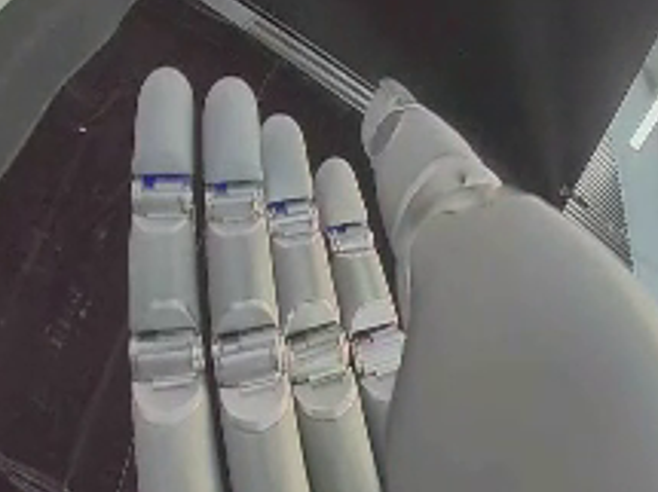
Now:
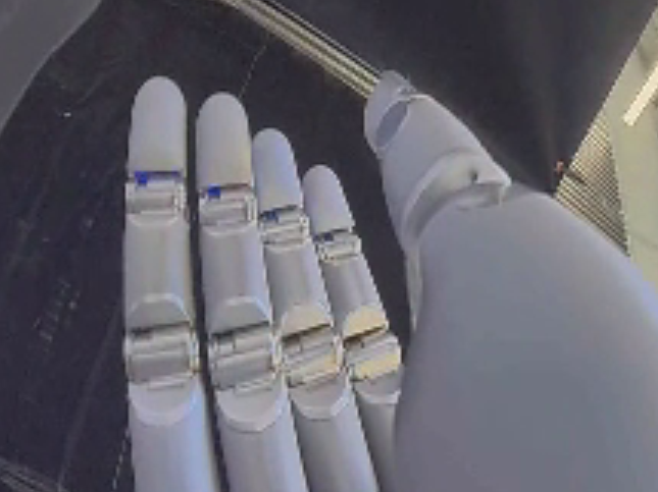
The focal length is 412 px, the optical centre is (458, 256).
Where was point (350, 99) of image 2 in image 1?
[352, 117]
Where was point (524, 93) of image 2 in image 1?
[529, 117]
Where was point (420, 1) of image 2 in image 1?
[427, 26]
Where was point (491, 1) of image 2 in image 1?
[496, 26]
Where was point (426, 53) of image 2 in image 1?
[433, 77]
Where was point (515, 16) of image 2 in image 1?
[520, 41]
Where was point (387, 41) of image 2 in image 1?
[394, 65]
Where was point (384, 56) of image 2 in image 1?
[391, 80]
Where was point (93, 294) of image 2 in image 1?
[103, 303]
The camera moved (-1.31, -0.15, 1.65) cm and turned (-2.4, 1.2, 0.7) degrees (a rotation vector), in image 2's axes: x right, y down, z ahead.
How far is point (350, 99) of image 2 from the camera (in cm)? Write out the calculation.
In image 1: (352, 117)
Lens distortion: too large to triangulate
Depth ≈ 101.6 cm
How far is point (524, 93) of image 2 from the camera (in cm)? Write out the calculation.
In image 1: (529, 117)
Lens distortion: too large to triangulate
Depth ≈ 129.0 cm
